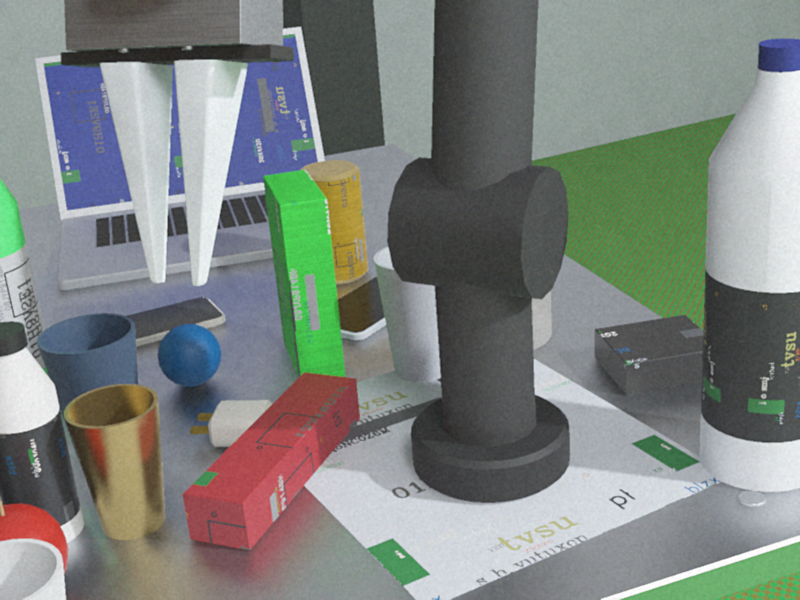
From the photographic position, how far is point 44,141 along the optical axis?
3.313 metres

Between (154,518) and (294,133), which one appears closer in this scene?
(154,518)

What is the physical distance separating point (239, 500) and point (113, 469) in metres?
0.091

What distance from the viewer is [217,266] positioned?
132.6cm

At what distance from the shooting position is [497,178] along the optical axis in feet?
2.544

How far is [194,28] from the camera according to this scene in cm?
48.0

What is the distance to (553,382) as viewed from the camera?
100.6 centimetres

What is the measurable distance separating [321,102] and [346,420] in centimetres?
248.2

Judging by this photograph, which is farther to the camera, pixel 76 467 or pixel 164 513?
pixel 76 467

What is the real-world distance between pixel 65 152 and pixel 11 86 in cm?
187.8

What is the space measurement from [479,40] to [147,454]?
0.364 metres

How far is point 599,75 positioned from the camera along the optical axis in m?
4.139

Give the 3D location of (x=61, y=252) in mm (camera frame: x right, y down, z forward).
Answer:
(-403, -56, 1377)

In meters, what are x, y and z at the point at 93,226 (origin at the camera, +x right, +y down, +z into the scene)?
(-0.386, -0.093, 1.459)

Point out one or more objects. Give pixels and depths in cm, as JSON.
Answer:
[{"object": "box", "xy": [271, 461], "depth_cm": 84.2}]

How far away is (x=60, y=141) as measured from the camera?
1.506 meters

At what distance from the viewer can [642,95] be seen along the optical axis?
425.8cm

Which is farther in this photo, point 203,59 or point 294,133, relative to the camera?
point 294,133
